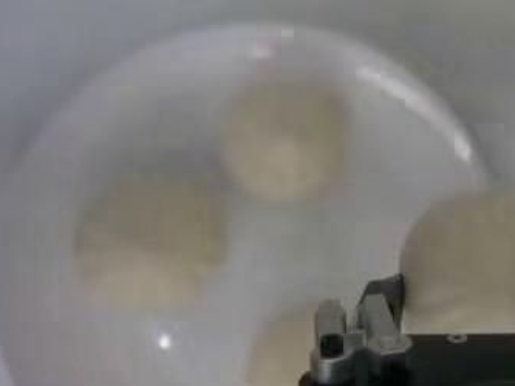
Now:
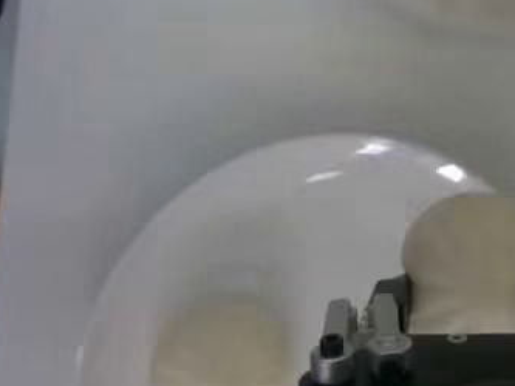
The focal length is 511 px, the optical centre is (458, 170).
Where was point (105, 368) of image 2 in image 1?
[27, 231]
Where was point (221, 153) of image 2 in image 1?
[163, 32]
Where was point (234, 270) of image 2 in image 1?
[170, 148]
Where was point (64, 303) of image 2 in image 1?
out of view
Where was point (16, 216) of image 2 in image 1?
out of view
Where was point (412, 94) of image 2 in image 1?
out of view
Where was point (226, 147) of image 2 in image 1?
[168, 26]
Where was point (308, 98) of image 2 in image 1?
out of view
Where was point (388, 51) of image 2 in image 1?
out of view
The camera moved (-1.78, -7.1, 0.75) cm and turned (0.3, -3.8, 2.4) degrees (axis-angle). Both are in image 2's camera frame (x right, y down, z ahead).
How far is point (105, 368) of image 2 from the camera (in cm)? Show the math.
In image 1: (27, 231)
Lens distortion: too large to triangulate
Depth by eye ≈ 30.1 cm
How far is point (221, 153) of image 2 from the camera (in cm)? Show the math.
In image 1: (163, 32)
Lens distortion: small
With the camera's turn undone = (163, 32) rotated by (-0.3, 3.8, -2.4) degrees = (202, 51)
Disparity in y = 51 - 153 = -102 px
Pixels from centre = 51 - 170 = -119 px
Depth = (focal length · move down - pixels from centre · move ahead) / disparity = (511 · (-7.1) - (-119) · 0.75) / (-102) = (-3628.1 - (-89.25)) / (-102) = -3538.85 / (-102) = 34.7 cm
